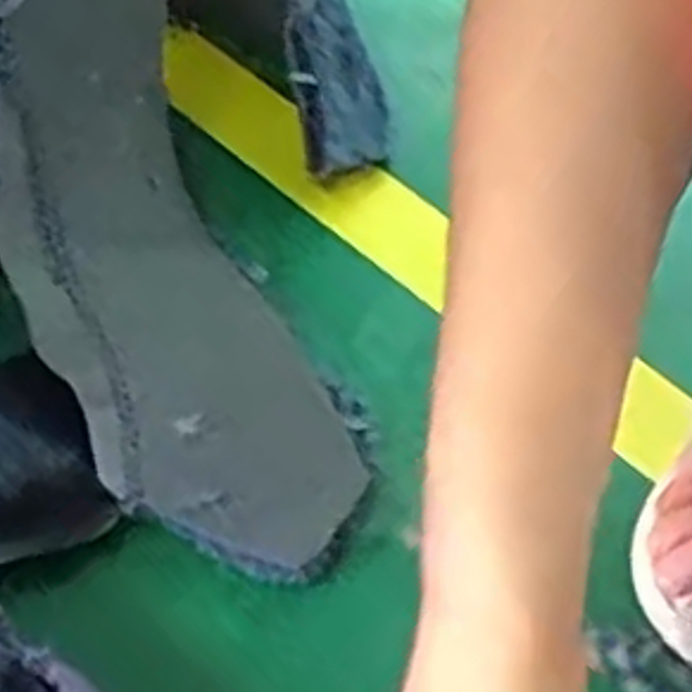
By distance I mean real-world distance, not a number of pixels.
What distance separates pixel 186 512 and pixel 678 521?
7.51 inches

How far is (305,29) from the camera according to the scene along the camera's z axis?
61.4cm

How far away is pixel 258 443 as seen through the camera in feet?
1.78

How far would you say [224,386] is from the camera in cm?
56.1

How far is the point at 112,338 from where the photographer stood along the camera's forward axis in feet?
1.85

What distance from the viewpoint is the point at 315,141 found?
630 millimetres

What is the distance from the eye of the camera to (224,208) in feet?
2.09

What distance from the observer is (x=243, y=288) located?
615 mm

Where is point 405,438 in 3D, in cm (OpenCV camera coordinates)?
(2.4, 3.9, 56.1)

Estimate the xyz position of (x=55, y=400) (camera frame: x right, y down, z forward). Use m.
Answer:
(-0.121, 0.023, 0.551)

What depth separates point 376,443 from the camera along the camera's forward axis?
0.56 metres

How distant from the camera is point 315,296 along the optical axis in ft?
2.02

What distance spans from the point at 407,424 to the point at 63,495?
0.15m

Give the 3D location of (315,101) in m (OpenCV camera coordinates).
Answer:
(-0.015, -0.113, 0.626)

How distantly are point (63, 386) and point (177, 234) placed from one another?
10.1 cm
